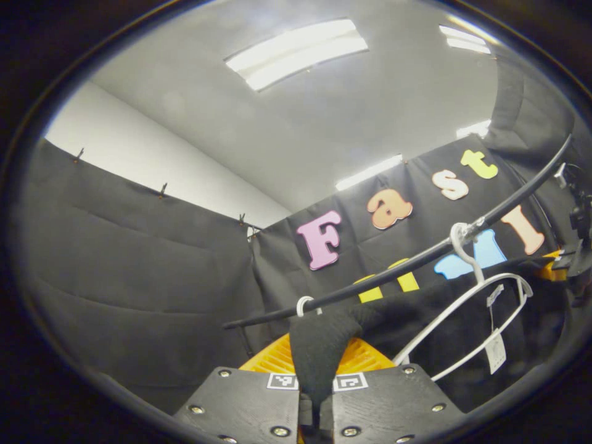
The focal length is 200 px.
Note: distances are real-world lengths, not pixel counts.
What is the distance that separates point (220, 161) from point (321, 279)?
2.04 metres

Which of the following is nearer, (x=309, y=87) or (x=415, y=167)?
(x=415, y=167)

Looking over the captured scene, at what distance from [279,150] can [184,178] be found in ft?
3.95

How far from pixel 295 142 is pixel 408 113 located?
1483mm

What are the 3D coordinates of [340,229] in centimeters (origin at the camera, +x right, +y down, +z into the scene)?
(26.3, 4.8, 115.7)

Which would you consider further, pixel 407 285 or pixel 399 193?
pixel 399 193

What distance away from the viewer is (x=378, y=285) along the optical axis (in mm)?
237

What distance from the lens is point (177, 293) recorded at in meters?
0.68

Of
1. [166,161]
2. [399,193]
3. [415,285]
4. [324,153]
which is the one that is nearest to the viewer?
[415,285]

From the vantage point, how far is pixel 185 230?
0.98 m

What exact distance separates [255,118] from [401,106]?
168.4cm

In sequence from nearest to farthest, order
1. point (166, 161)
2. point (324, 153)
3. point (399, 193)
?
point (399, 193)
point (166, 161)
point (324, 153)

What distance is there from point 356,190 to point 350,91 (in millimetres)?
1364

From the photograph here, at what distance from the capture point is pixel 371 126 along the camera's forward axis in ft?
6.53

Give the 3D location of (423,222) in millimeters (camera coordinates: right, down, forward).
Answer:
(677, 5, 897)

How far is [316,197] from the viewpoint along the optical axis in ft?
10.32

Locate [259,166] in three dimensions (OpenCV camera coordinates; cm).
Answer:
(-48.4, -81.2, 242.5)

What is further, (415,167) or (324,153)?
(324,153)

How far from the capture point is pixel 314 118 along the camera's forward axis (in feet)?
6.20

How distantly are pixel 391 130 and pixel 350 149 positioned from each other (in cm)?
62.9

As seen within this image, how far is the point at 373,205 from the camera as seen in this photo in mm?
1122

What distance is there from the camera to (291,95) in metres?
1.60

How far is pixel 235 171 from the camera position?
7.976 ft
